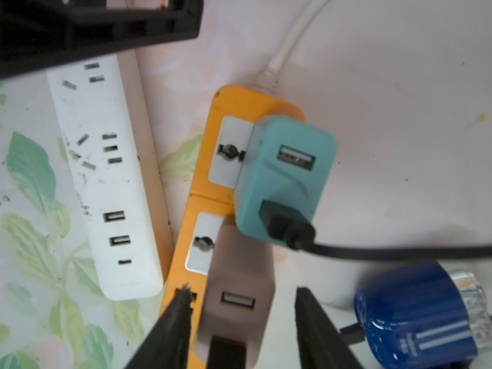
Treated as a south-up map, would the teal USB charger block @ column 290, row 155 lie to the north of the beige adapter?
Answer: no
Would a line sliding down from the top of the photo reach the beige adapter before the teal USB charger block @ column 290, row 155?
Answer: no
